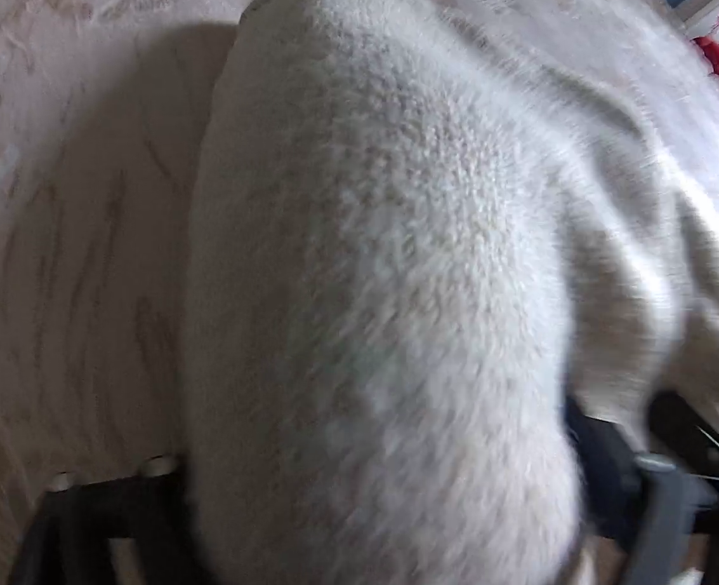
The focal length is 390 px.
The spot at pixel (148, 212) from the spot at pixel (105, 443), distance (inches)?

about 3in

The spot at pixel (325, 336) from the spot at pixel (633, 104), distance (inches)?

about 16in

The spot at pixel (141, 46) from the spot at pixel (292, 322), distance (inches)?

about 6in

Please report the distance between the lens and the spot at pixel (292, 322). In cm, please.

about 6cm

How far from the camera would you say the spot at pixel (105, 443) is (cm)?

about 10cm

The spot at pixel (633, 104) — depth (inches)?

about 11in

